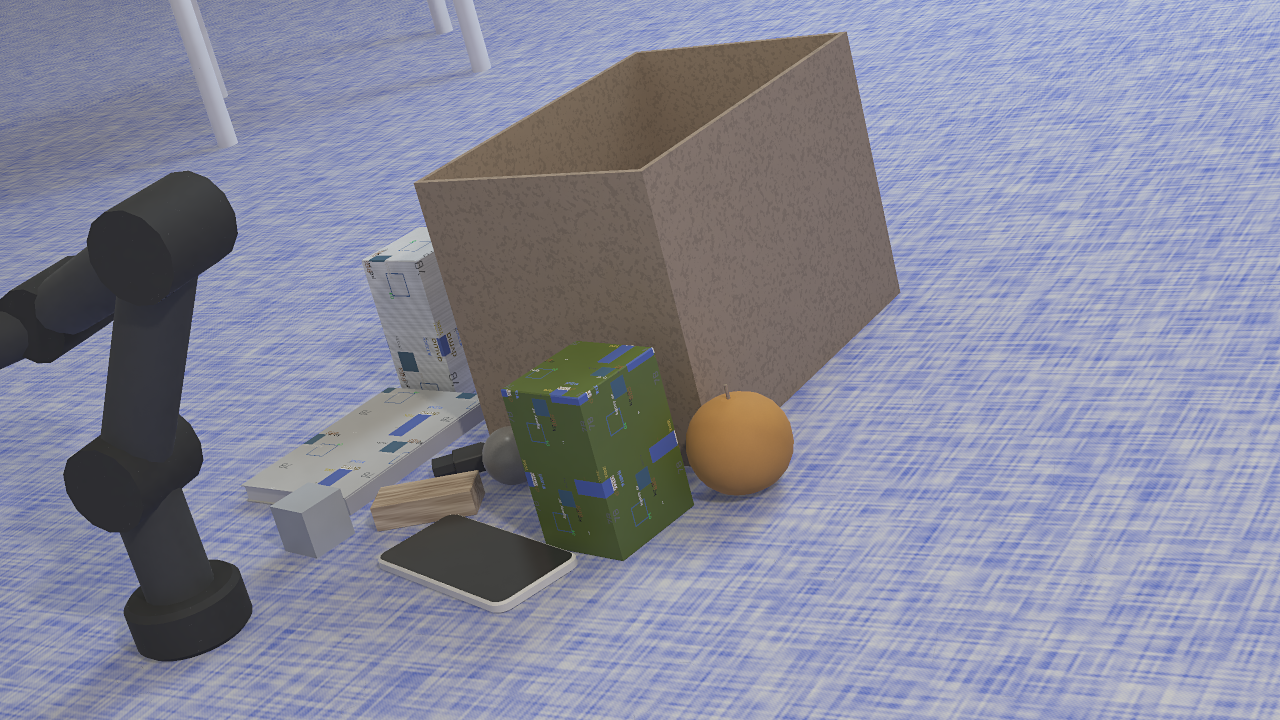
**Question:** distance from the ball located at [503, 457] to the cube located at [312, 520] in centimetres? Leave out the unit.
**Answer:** 14

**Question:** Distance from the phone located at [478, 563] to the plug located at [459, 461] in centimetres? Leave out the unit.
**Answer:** 16

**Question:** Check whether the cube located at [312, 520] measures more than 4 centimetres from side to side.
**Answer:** yes

